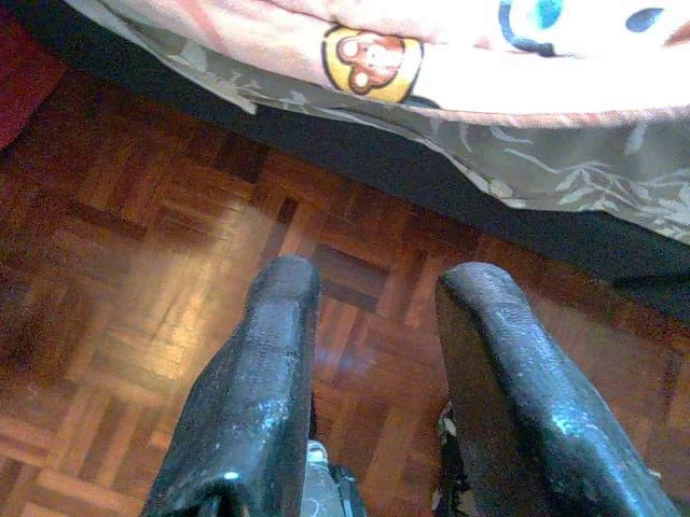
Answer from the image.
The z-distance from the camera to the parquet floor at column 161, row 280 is 27 inches.
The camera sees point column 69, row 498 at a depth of 25 inches.
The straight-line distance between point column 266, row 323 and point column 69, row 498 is 31 inches.
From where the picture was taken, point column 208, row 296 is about 27 inches away.
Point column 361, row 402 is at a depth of 28 inches.
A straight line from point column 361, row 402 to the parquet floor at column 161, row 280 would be 15 inches long.
